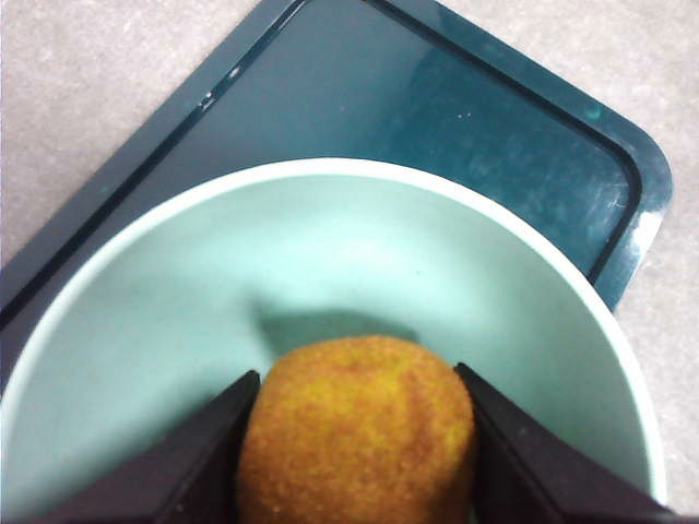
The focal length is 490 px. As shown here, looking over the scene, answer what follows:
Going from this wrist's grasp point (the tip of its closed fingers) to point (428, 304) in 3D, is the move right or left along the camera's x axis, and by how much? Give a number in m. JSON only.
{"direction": "right", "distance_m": 0.019}

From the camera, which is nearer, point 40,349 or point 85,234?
point 40,349

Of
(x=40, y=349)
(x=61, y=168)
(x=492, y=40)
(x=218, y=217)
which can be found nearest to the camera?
(x=40, y=349)

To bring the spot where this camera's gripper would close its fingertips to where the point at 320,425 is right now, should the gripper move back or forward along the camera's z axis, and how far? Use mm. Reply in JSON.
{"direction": "back", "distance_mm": 29}

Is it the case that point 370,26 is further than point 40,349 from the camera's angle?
Yes

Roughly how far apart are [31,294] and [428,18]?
170 mm

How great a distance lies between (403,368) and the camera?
0.104m

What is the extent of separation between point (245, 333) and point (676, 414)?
139mm

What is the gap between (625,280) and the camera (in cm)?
16.8

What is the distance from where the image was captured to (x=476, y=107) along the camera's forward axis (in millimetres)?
186

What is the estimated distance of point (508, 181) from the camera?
0.582 feet

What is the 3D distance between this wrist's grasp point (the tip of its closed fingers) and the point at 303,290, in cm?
3.4

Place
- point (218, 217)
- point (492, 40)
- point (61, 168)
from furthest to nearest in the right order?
point (492, 40) → point (61, 168) → point (218, 217)

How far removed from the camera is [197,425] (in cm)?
9.3

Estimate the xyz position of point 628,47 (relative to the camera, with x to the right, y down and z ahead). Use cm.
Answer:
(11.0, -8.7, 20.2)

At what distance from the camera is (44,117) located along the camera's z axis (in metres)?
0.175

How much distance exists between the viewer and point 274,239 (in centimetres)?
12.8

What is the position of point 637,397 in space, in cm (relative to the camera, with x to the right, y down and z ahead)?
(5.4, 2.6, 9.6)

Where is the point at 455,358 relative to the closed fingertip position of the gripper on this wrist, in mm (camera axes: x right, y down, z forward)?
(27, -2, 20)

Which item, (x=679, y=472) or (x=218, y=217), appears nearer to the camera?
(x=218, y=217)

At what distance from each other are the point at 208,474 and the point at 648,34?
0.229m

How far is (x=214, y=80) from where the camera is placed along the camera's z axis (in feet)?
0.591

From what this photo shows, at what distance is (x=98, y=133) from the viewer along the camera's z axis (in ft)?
0.573

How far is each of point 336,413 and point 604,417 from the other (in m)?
0.055

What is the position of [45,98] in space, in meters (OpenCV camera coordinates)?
(-0.111, -0.058, 0.177)

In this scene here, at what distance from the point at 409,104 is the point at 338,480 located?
0.139 metres

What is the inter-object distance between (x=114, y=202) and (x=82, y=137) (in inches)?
1.13
